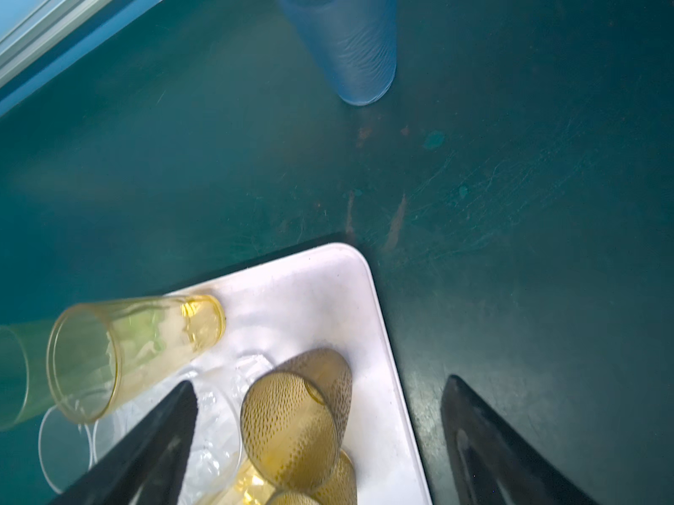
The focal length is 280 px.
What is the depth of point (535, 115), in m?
0.246
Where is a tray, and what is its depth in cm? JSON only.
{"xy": [300, 302], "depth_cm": 30.7}
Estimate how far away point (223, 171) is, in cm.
35.2
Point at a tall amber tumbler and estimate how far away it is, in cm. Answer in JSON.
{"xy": [295, 411], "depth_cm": 26.3}
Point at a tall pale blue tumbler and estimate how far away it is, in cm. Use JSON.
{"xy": [348, 30], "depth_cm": 18.6}
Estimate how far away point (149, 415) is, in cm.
7.7
